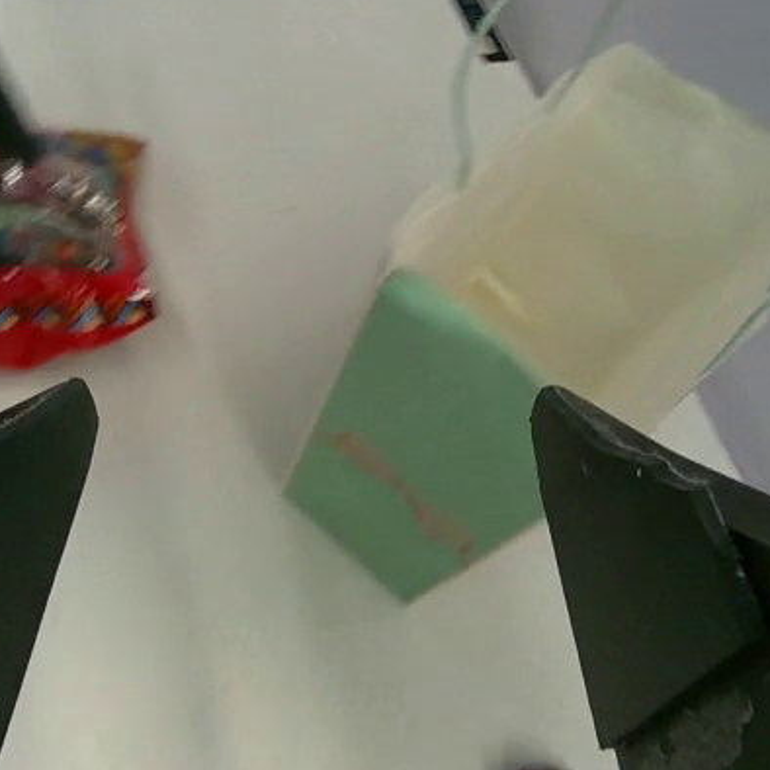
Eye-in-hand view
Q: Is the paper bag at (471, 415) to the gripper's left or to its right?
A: right
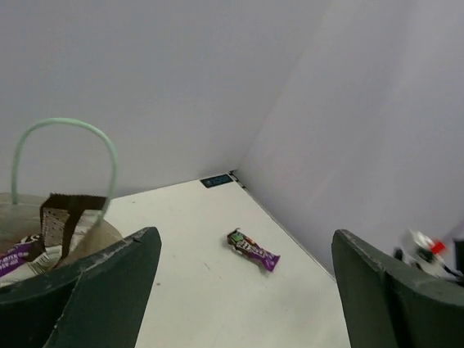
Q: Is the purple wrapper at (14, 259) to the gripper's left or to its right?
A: left
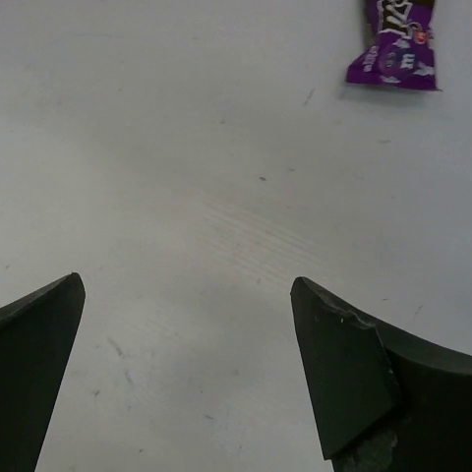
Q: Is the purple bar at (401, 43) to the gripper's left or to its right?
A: right
